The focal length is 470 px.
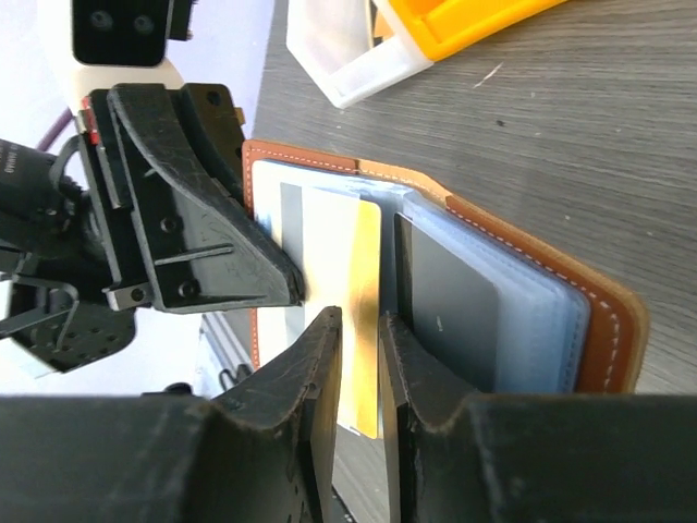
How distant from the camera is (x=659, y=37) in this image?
8.36 inches

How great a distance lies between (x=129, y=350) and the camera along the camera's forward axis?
0.782m

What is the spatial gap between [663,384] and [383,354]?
0.522ft

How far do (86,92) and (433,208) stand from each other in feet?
0.575

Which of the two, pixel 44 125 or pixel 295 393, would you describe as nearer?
pixel 295 393

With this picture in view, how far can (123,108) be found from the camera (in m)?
0.193

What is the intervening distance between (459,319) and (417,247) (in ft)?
0.076

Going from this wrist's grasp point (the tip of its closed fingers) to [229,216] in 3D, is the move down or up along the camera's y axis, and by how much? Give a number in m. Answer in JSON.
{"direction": "up", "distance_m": 0.034}

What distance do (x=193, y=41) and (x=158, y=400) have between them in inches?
28.43

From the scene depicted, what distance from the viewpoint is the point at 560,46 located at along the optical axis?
25.7cm

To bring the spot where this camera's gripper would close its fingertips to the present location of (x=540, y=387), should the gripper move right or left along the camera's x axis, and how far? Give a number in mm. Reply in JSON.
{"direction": "right", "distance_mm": 32}

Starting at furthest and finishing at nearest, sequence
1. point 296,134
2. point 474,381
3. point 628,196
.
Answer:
1. point 296,134
2. point 628,196
3. point 474,381

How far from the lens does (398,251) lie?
0.129 metres

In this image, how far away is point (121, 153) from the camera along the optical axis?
0.660 ft

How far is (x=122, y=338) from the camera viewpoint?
319mm

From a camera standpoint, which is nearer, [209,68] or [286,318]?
[286,318]

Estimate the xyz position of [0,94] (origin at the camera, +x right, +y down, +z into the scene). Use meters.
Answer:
(-0.419, -0.201, 0.582)

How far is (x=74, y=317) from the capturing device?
11.45 inches

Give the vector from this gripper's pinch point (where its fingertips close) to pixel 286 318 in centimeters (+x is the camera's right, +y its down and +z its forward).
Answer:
(-2.7, 0.4, 3.0)

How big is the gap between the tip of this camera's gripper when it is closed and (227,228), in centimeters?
6.7

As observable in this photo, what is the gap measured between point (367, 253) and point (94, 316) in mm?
231

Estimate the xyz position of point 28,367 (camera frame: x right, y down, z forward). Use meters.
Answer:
(-0.207, 0.069, 0.312)

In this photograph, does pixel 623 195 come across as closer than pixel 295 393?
No

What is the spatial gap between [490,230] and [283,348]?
0.350ft

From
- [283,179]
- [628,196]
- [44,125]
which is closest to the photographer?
[283,179]

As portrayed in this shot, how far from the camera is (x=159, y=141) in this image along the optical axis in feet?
0.640

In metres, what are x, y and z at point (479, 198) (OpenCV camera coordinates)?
(0.086, -0.041, 0.304)
